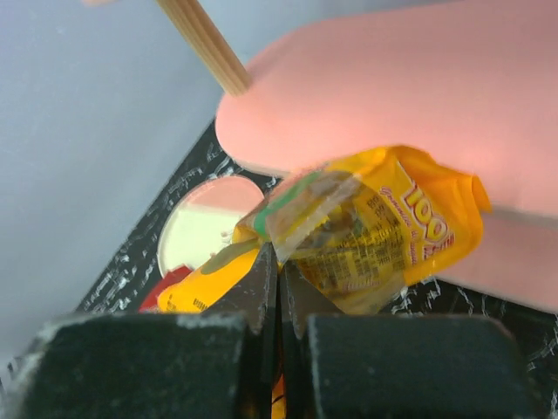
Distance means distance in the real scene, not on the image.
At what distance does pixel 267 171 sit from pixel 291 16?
37.4 centimetres

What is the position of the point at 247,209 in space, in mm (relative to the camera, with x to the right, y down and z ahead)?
(-55, -5, 530)

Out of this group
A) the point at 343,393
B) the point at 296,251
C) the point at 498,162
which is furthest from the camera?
the point at 498,162

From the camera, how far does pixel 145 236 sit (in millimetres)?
634

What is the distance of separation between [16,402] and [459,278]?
1.200ft

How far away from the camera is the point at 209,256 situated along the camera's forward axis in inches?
20.58

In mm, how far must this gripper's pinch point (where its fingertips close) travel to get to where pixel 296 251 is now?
29

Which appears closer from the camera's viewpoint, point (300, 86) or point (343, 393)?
point (343, 393)

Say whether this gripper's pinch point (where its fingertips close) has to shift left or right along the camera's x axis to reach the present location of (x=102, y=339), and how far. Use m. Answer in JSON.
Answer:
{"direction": "left", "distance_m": 0.016}

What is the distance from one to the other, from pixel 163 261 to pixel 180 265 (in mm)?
45

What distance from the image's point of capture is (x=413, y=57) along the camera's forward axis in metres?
0.263

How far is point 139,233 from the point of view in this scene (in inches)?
25.42

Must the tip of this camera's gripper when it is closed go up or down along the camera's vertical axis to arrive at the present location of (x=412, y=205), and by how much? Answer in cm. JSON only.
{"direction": "up", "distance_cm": 2.2}

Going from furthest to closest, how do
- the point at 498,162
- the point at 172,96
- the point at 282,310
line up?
the point at 172,96
the point at 498,162
the point at 282,310

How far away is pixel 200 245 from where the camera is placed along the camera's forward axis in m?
0.542

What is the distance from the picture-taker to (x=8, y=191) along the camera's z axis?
547 mm

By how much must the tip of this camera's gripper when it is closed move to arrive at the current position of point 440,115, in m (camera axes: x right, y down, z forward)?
(0.108, -0.085, 0.078)

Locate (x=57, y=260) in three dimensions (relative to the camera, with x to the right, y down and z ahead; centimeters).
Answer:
(-42.3, 8.9, 63.4)

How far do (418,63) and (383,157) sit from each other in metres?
0.168

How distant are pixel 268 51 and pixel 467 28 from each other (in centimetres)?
19.3

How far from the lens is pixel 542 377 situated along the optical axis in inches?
11.36

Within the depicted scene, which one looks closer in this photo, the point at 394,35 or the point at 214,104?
the point at 394,35

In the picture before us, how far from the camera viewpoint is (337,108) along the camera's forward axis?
0.274 metres

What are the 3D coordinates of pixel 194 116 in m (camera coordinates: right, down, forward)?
(-0.191, -0.210, 0.742)

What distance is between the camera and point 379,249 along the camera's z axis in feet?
0.424

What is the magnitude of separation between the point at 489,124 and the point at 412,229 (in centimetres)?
12.2

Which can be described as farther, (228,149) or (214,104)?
(214,104)
